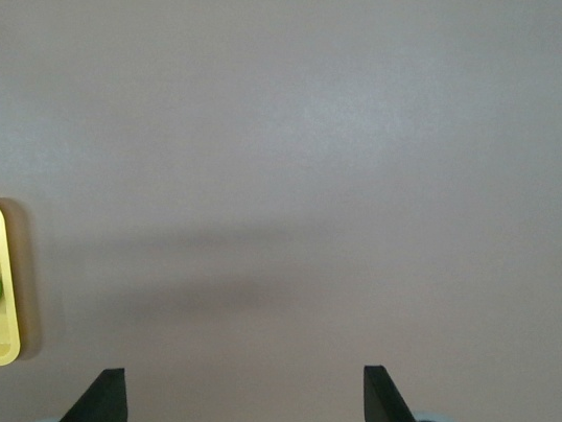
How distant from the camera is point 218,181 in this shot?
1.977ft

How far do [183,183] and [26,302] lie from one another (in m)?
0.323

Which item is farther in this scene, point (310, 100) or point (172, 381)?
point (172, 381)

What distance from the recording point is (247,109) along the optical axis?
0.591 metres

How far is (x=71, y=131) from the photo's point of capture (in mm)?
599

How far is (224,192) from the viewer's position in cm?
60.4

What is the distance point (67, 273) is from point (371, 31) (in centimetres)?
58.1

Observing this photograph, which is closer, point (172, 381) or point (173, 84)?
point (173, 84)

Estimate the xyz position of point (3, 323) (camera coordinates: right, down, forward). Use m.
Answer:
(-0.446, 0.180, 0.627)

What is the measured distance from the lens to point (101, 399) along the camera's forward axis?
0.404ft

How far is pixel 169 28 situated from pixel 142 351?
1.616 ft

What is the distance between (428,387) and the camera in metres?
0.629

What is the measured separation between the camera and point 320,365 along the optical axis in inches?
24.76

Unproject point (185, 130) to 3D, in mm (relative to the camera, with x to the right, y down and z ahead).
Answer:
(-141, -119, 596)

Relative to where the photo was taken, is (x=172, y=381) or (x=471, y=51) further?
(x=172, y=381)

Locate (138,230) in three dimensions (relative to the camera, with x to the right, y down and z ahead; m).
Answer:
(-0.219, 0.030, 0.613)

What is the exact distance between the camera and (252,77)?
0.586 metres

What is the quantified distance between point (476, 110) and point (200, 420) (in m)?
0.640

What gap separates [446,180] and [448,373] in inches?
11.89

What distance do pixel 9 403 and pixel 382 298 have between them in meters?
0.639

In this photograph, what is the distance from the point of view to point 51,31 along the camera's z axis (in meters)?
0.585
